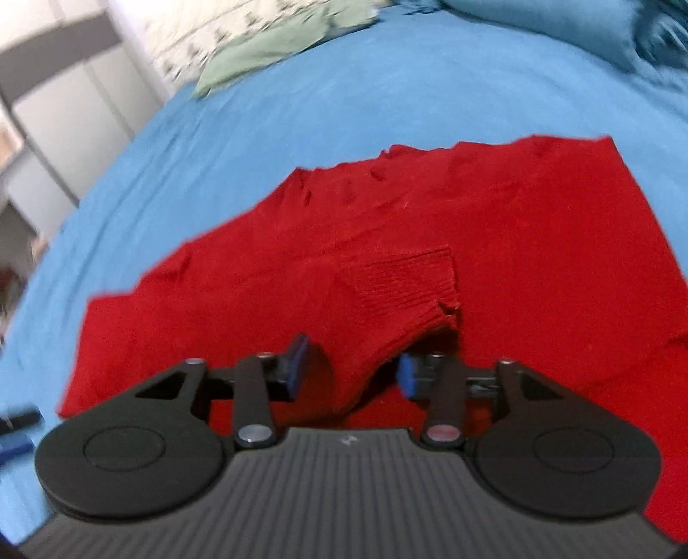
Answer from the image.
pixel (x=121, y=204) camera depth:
48.1 centimeters
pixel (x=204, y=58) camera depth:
102.7 centimeters
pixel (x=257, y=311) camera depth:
16.3 centimeters
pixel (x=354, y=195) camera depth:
20.7 centimeters
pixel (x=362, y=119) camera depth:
32.6 centimeters
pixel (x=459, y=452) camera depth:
5.2 centimeters
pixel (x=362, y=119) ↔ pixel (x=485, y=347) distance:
28.9 centimeters
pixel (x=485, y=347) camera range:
12.0 centimeters
